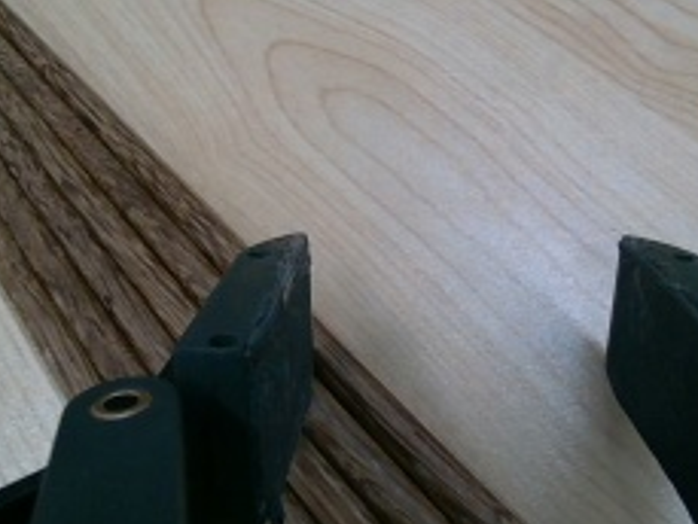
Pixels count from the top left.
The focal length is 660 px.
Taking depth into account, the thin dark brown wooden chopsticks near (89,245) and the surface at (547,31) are 10.9 centimeters apart.
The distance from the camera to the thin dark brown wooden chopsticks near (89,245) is 13.6 centimeters.
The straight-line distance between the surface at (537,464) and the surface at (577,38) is 9.6 centimeters.
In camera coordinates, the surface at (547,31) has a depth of 14.7 centimeters.
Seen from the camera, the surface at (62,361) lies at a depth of 12.4 centimeters.
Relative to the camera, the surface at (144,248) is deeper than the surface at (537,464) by 3.3 centimeters.
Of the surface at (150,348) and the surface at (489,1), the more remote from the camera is the surface at (489,1).
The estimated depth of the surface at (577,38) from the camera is 14.5 centimeters.
